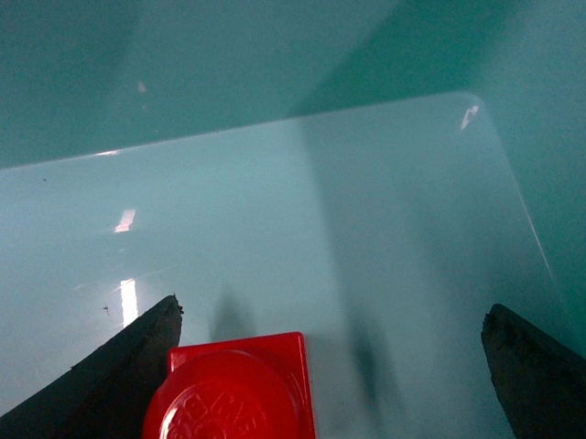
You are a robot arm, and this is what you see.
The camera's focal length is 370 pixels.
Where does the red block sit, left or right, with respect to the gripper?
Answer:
left
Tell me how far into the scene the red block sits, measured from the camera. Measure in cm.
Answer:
6.5 cm
